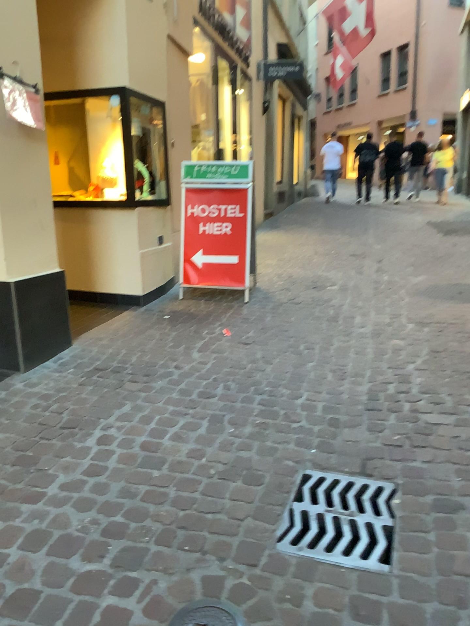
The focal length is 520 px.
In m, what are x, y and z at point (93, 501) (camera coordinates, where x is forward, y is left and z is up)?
(1.86, 0.50, -0.70)

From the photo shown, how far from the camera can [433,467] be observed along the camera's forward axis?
2.04m

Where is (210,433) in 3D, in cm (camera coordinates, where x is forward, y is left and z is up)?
(233, 11, -57)

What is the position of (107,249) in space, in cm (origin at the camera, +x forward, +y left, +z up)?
(437, 106, 48)

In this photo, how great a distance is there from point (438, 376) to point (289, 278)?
2.33 meters

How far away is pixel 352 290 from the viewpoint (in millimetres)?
4484

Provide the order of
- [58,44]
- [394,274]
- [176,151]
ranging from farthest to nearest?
1. [394,274]
2. [176,151]
3. [58,44]

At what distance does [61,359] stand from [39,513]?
143cm

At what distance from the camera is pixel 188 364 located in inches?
121

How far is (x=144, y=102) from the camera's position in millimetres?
4078

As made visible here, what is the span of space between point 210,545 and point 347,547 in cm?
43

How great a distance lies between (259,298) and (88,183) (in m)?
1.77

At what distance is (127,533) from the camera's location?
1.70 meters

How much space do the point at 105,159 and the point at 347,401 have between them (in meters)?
2.94

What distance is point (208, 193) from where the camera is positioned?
4512mm

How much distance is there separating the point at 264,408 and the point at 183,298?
2.06 metres

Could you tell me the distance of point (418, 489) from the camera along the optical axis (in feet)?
6.30

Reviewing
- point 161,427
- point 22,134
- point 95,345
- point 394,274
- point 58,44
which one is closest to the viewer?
point 161,427

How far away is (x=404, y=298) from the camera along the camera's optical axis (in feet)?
13.8

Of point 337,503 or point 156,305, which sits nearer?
point 337,503

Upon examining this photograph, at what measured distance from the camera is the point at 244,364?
306 centimetres

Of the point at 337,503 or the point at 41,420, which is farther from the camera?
the point at 41,420
